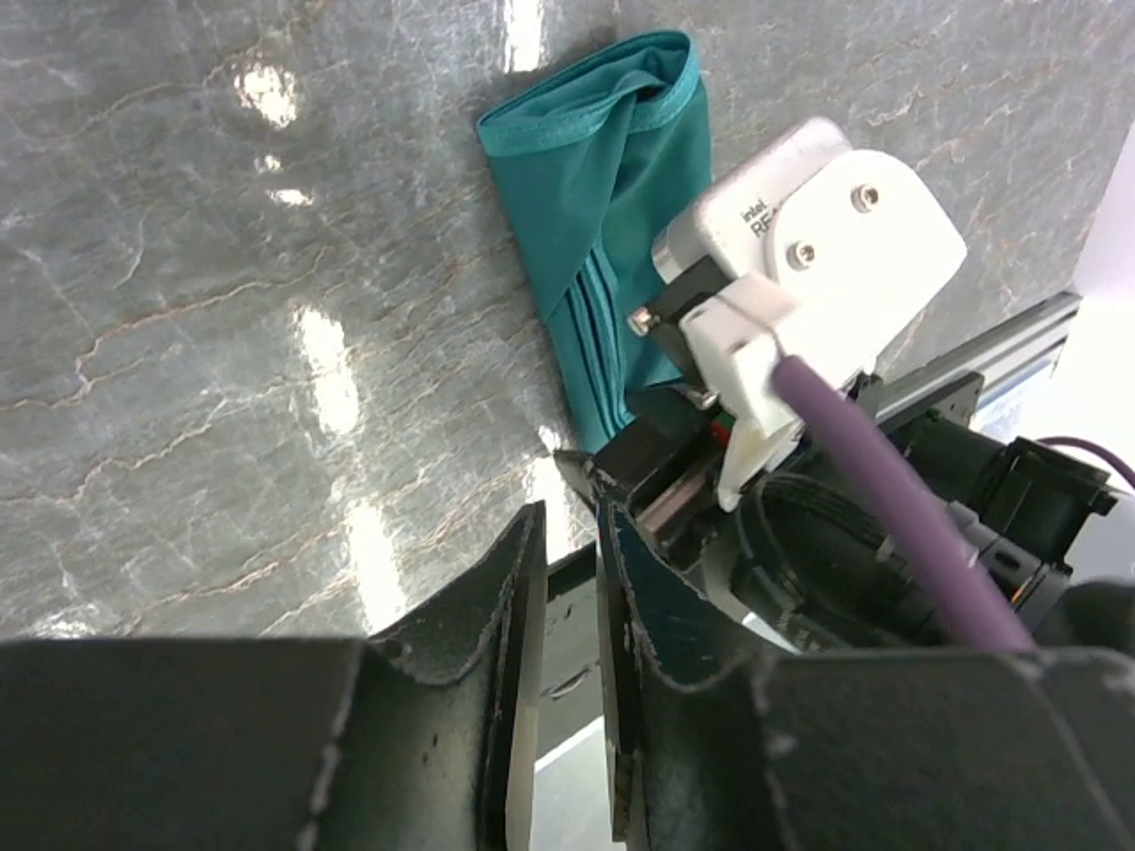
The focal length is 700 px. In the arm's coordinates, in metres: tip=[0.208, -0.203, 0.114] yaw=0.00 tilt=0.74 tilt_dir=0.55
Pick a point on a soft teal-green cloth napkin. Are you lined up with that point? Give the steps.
Soft teal-green cloth napkin: at (596, 151)
Going straight down, the gripper lands at: (366, 357)
Offset right in the picture ~ 0.070 m
Offset up in the picture ~ 0.060 m
Picture right, in the arm's axes = (cos(yaw), sin(yaw)) = (cos(0.00), sin(0.00)) = (1.000, 0.000)
Picture up, in the arm's axes = (-sin(yaw), cos(yaw)) = (0.000, 1.000)
Move = offset right * picture right + offset up * picture up = 0.070 * (1.000, 0.000) + 0.060 * (0.000, 1.000) = (0.070, 0.060) m
Goal = tip + move = (0.208, -0.203) + (0.070, 0.060) = (0.278, -0.143) m
Distance to move = sqrt(0.070**2 + 0.060**2) = 0.092 m
Lined up (within 0.02 m)? 0.092 >= 0.02, so no
